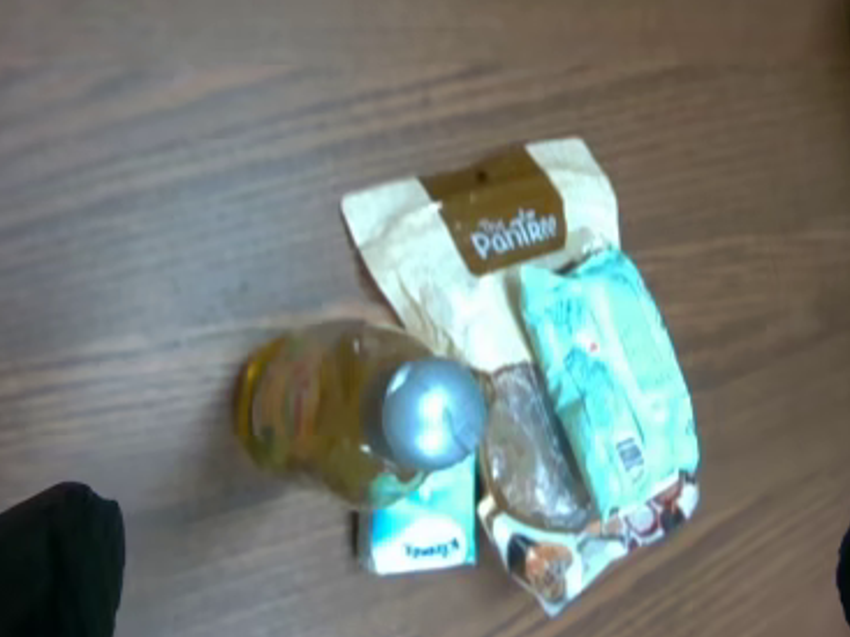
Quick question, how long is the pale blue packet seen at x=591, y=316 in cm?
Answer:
The span of the pale blue packet seen at x=591, y=316 along its longest direction is 11.9 centimetres.
